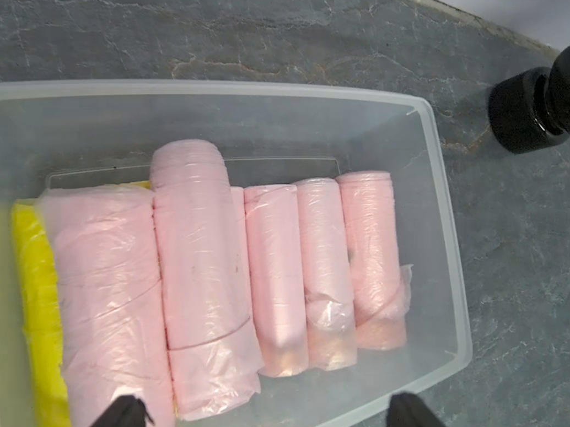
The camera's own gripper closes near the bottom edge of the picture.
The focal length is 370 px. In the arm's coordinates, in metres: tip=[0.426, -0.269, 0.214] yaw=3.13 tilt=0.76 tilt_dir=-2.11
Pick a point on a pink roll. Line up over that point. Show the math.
Pink roll: pixel (98, 221)
Spot straight below the gripper: (163, 339)
Error right in the image ≈ -0.037 m
Error up in the image ≈ 0.058 m
Image right, in the arm's axes = (cos(yaw), sin(yaw)) = (cos(3.13), sin(3.13)) = (-1.000, 0.012)
Image up, in the arm's axes = (-sin(yaw), cos(yaw)) = (-0.012, -1.000)
Move = error right · image right + error up · image up = -0.037 · (-1.000, 0.012) + 0.058 · (-0.012, -1.000) = (0.036, -0.058) m
New position = tip + move = (0.426, -0.269) + (0.036, -0.058) = (0.462, -0.327) m
Length of the move = √(0.036² + (-0.058)²) = 0.068 m
Already lined up (within 0.02 m)? 0.068 ≥ 0.02, so no
